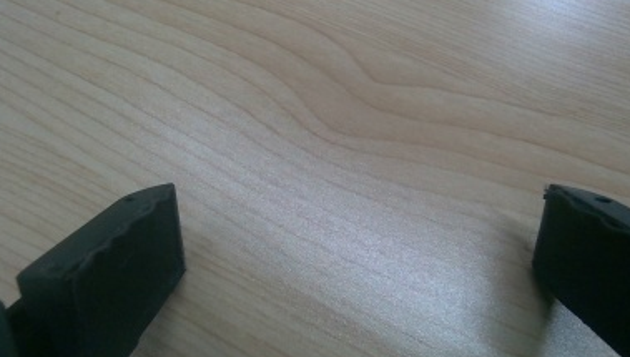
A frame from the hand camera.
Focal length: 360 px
**Question:** camera distance: the spot at pixel (316, 178) less than the spot at pixel (595, 293)?
(1) Yes
(2) No
**Answer:** 2

**Question:** camera distance: the spot at pixel (122, 241) less than the spot at pixel (4, 224)?
(1) Yes
(2) No
**Answer:** 1

**Question:** camera distance: the spot at pixel (409, 283) less than the spot at pixel (107, 88)?
(1) No
(2) Yes
**Answer:** 2

**Question:** Next, the distance between the spot at pixel (122, 241) and the spot at pixel (409, 283).
(1) 66 cm
(2) 15 cm
(3) 7 cm
(4) 31 cm
**Answer:** 3

**Question:** Please report the distance between the lens and the spot at pixel (556, 92).
(1) 6 cm
(2) 12 cm
(3) 3 cm
(4) 25 cm
**Answer:** 2

